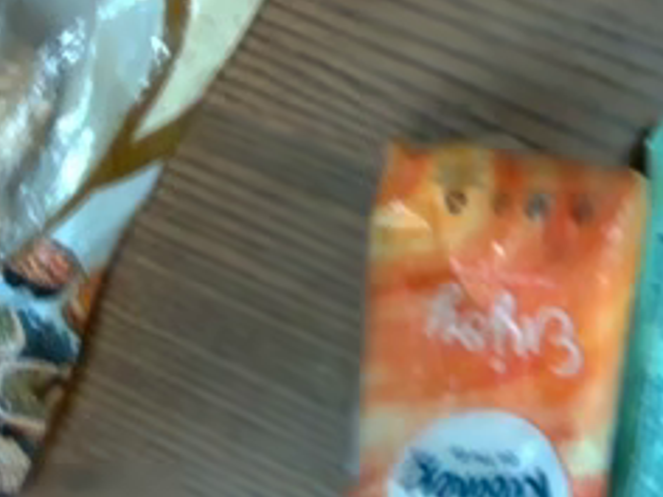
Q1. Please estimate how far the surface at <419, 195> lies from the surface at <85, 397>.
A1. 0.101m

Q2. Which one is more in the foreground, the surface at <419, 195> or the surface at <85, 397>?
A2. The surface at <419, 195>

Q3. From where this photo was taken, how far away is the surface at <543, 113>?
A3. 0.193m

Q4. Judging from the image, how far is the surface at <192, 228> from the surface at <127, 419>?
A4. 0.049m

Q5. the depth at the surface at <532, 475>?
A5. 0.172m

Q6. How far into the scene is the surface at <192, 228>, counting from the camera?
A6. 0.213m

Q7. The surface at <127, 419> or the surface at <591, 46>, which one's closer?
A7. The surface at <591, 46>

